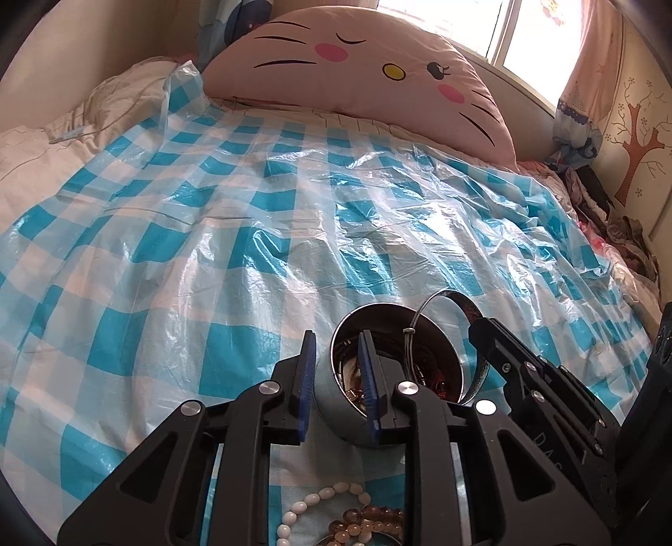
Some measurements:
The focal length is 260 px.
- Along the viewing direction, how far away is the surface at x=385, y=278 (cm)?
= 27
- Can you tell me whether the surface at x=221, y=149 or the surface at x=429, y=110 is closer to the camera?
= surface at x=221, y=149
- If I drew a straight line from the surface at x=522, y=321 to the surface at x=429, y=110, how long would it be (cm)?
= 69
